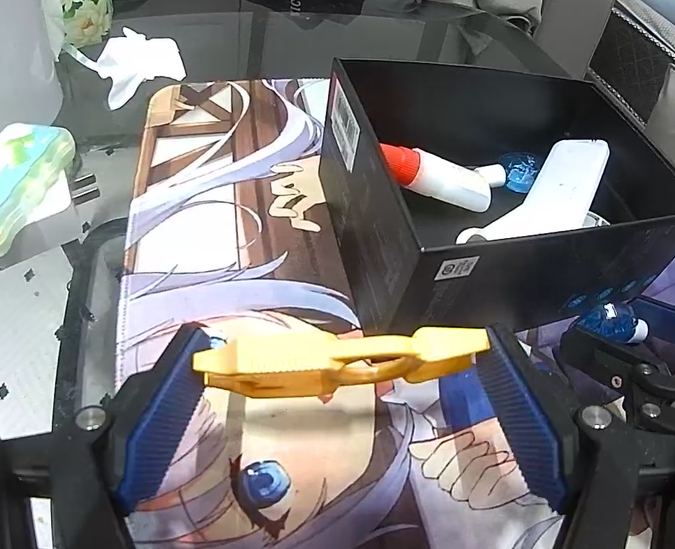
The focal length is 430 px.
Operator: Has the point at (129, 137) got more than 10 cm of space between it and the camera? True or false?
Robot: true
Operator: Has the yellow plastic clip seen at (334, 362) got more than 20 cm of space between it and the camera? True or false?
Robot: false
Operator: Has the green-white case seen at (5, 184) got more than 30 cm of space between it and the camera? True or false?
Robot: false
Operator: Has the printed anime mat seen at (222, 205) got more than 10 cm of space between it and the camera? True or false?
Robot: true
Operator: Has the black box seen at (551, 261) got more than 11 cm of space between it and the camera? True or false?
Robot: true
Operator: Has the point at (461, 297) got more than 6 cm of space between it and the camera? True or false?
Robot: true
